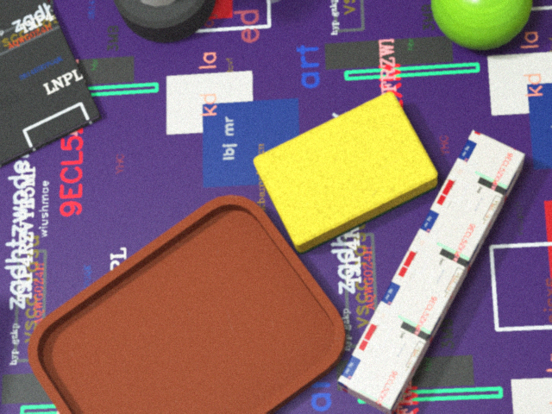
Q1. the camera and the tray at (193, 324) less than 700 mm apart? Answer yes or no.
A1. No.

Q2. Say how far the sponge at (346, 172) is from pixel (59, 248).
A2. Close to 220 mm.

Q3. Judging from the image, how far is the tray at (193, 324) from the box at (431, 272)?
A3. Just about 175 mm.

